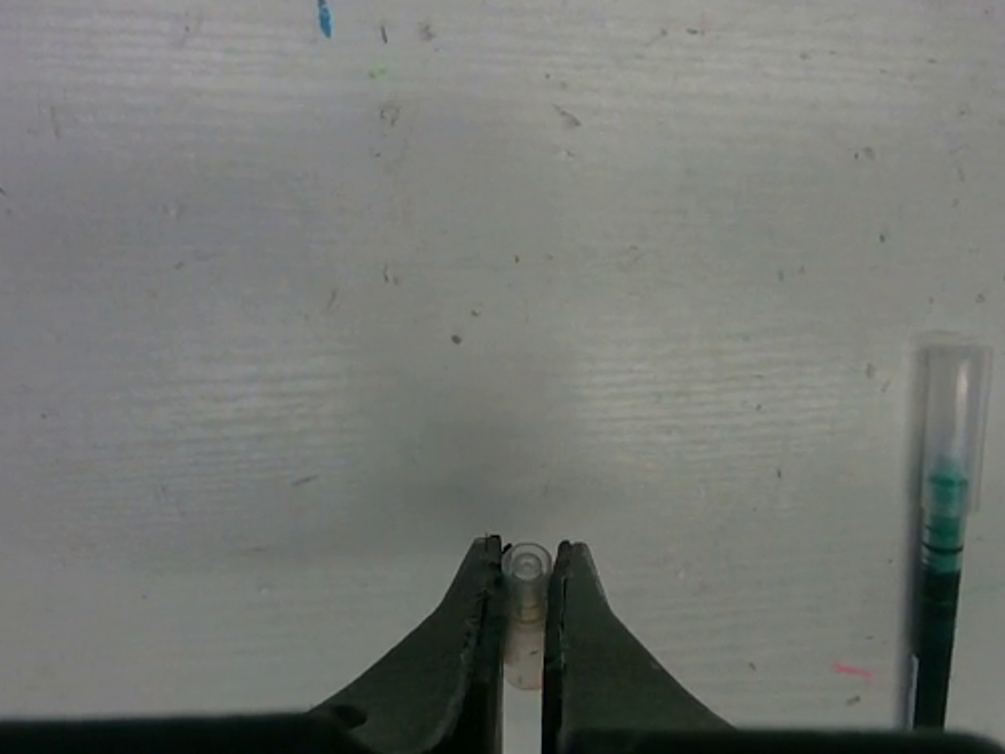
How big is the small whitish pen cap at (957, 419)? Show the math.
True span ≈ 4.1 cm
Opposite edges: (957, 343), (957, 512)
Span in pixels = 512 − 343 = 169 px
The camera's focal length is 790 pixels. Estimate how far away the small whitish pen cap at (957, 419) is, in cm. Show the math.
Depth = focal length × true span / span in pixels = 790 × 4.1 / 169 = 19.2 cm
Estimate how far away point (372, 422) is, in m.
0.167
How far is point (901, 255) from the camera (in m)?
0.172
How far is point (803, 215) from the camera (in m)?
0.166
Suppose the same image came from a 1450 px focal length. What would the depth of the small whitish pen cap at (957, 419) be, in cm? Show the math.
Depth = focal length × true span / span in pixels = 1450 × 4.1 / 169 = 35.2 cm
